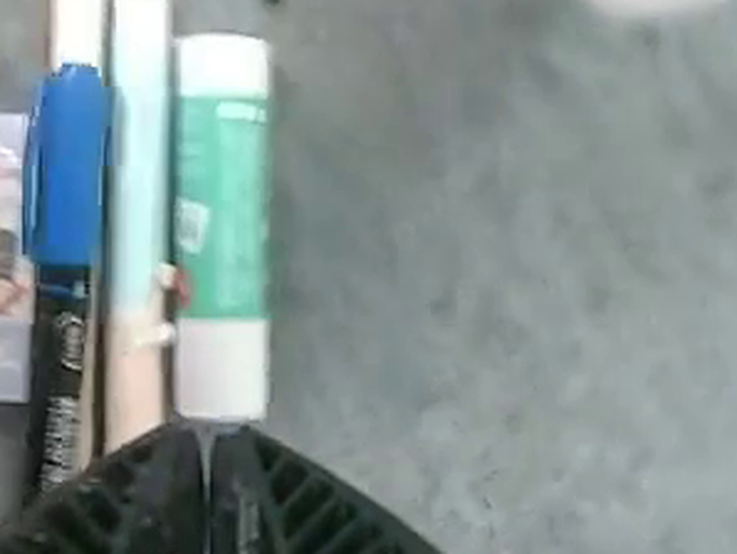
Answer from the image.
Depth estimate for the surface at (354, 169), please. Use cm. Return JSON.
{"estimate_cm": 25.3}

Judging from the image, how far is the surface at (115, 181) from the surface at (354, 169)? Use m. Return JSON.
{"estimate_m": 0.055}

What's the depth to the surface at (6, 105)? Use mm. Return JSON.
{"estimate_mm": 234}

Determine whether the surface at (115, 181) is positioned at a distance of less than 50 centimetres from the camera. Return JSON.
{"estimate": true}

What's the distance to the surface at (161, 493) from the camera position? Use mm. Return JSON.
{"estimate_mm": 120}

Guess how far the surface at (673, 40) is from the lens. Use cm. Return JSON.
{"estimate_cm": 27.0}

